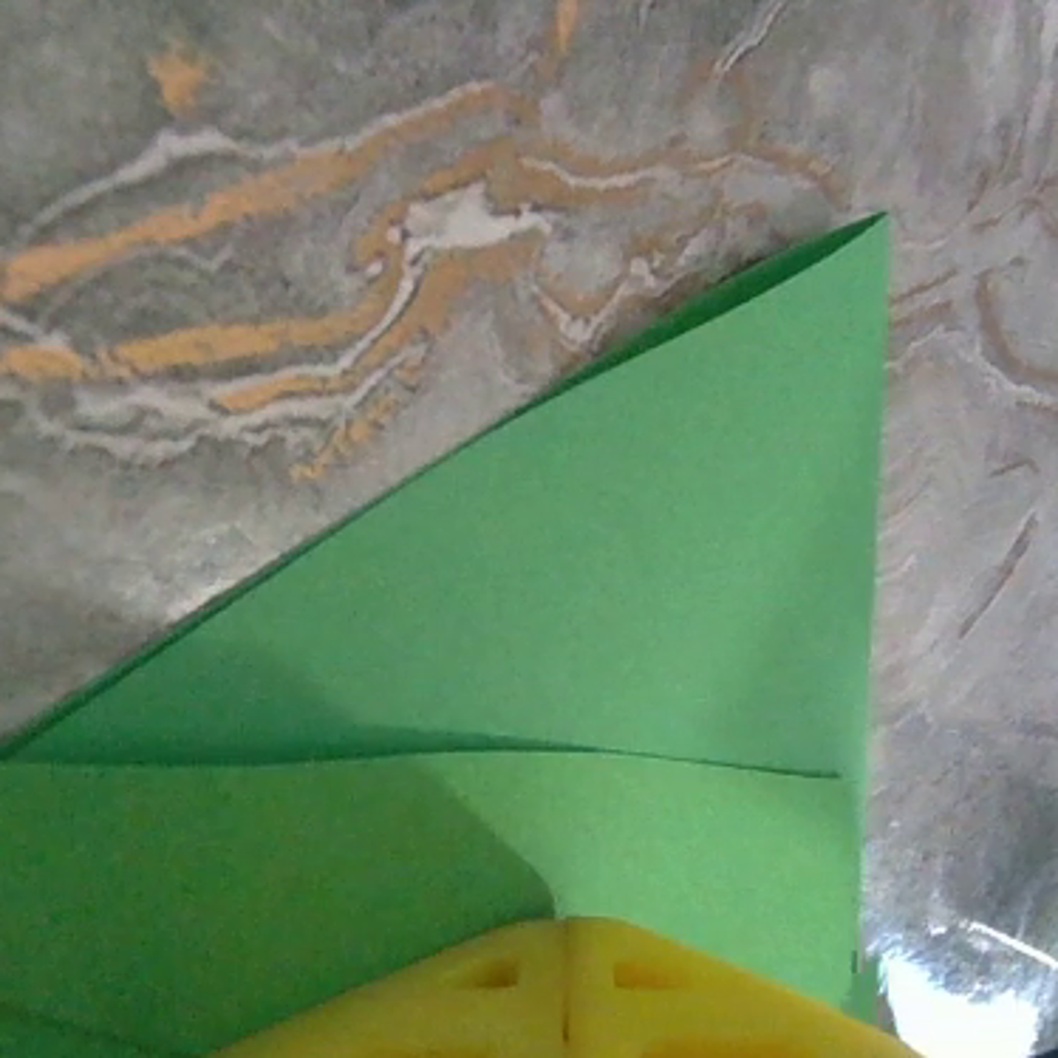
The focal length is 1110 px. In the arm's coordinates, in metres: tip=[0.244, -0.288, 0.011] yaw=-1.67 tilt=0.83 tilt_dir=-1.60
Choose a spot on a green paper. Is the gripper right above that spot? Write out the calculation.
Green paper: pixel (171, 912)
Going straight down, the gripper lands at: (538, 973)
Error right in the image ≈ -0.031 m
Error up in the image ≈ 0.024 m
Image right, in the arm's axes = (cos(yaw), sin(yaw)) = (cos(-1.67), sin(-1.67)) = (-0.099, -0.995)
Image up, in the arm's axes = (-sin(yaw), cos(yaw)) = (0.995, -0.099)
Move = error right * image right + error up * image up = -0.031 * (-0.099, -0.995) + 0.024 * (0.995, -0.099) = (0.027, 0.028) m
New position = tip + move = (0.244, -0.288) + (0.027, 0.028) = (0.271, -0.260) m
Length of the move = sqrt(0.027^2 + 0.028^2) = 0.039 m
Lined up (within 0.02 m)? 0.039 >= 0.02, so no
